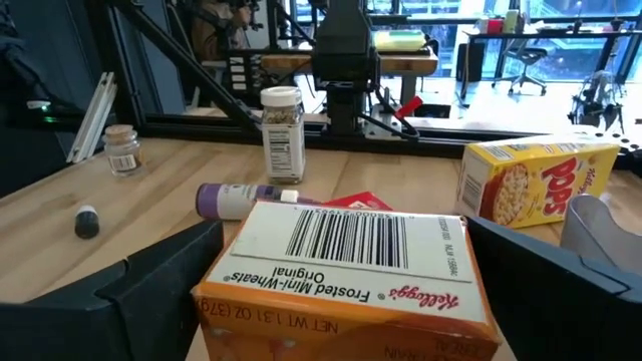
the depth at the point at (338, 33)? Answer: 40.3 centimeters
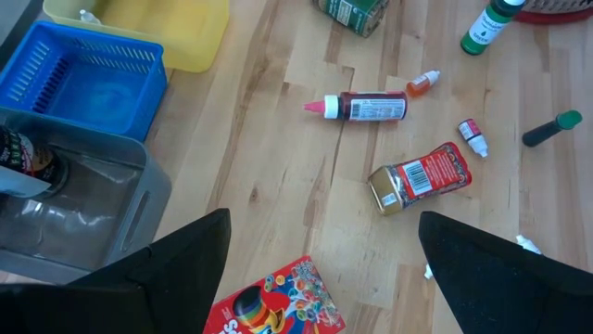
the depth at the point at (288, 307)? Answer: 26.7 centimeters
